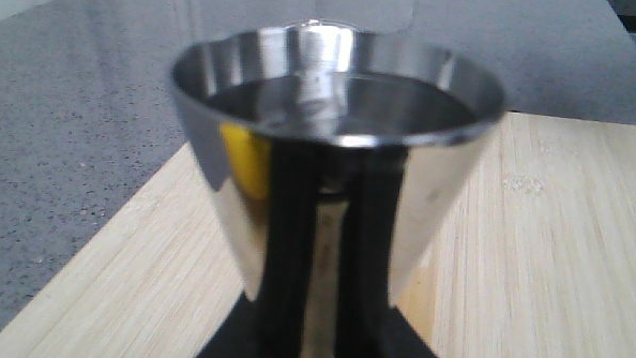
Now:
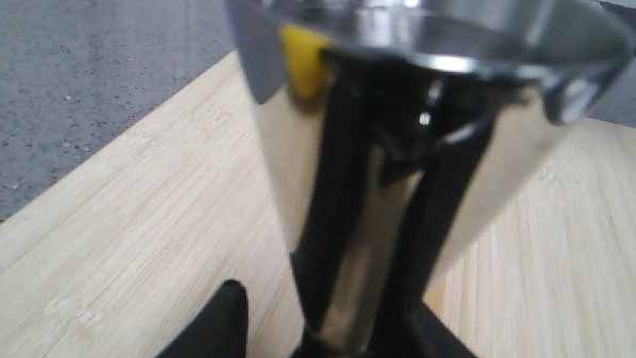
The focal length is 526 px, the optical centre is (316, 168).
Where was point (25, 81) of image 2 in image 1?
[42, 154]
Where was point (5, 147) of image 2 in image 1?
[29, 222]
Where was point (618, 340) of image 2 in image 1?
[600, 352]
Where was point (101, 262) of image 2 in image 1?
[117, 330]
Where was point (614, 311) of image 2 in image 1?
[597, 323]
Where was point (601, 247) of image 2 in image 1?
[586, 257]
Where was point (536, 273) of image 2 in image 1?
[522, 292]
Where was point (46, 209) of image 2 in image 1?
[66, 284]
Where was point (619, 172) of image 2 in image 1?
[608, 174]
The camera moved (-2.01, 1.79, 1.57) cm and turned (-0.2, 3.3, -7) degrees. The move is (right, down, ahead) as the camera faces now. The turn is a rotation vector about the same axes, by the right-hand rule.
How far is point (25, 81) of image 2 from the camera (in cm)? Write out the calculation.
In image 1: (42, 154)
Lens distortion: small
With the camera's turn undone = (42, 154) rotated by (0.2, -3.3, 7) degrees = (6, 115)
Shift in y = 115 − 81 = 34 px
Pixels from centre = 115 − 168 = -53 px
Depth = (focal length × move down − pixels from centre × move ahead) ÷ shift = (526 × 1.79 − (-53) × 1.57) ÷ 34 = (941.54 − (-83.21)) ÷ 34 = 1024.75 ÷ 34 = 30.1 cm
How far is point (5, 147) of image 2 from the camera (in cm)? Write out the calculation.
In image 1: (29, 222)
Lens distortion: small
With the camera's turn undone = (29, 222) rotated by (0.2, -3.3, 7) degrees = (-16, 184)
Shift in y = 184 − 147 = 37 px
Pixels from centre = 184 − 168 = 16 px
Depth = (focal length × move down − pixels from centre × move ahead) ÷ shift = (526 × 1.79 − 16 × 1.57) ÷ 37 = (941.54 − 25.12) ÷ 37 = 916.42 ÷ 37 = 24.8 cm
